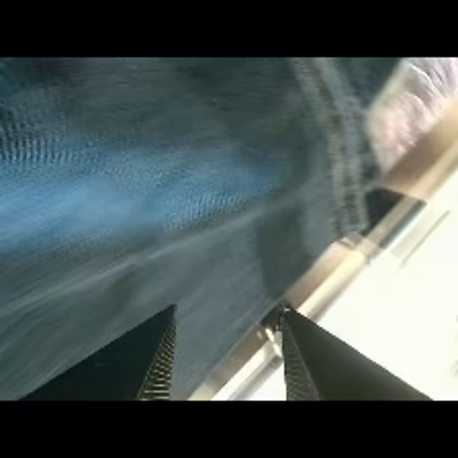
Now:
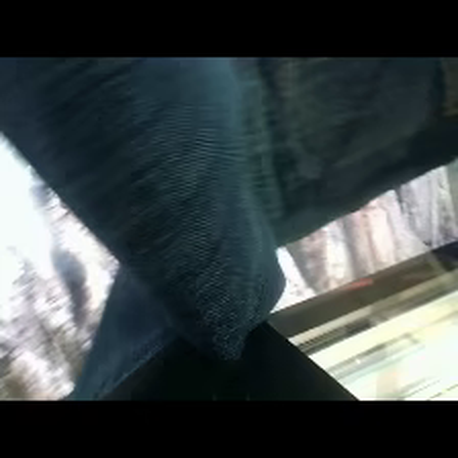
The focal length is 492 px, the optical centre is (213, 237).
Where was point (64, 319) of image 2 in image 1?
out of view
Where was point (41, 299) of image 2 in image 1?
out of view
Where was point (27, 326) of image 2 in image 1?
out of view
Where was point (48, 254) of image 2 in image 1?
out of view
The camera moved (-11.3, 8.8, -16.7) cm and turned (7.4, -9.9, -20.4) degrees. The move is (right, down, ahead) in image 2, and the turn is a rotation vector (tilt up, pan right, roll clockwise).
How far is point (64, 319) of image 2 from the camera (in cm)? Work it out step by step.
In image 1: out of view, so can't triangulate
Estimated depth ≈ 42.6 cm
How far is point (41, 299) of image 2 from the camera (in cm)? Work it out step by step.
In image 1: out of view, so can't triangulate
Estimated depth ≈ 41.5 cm
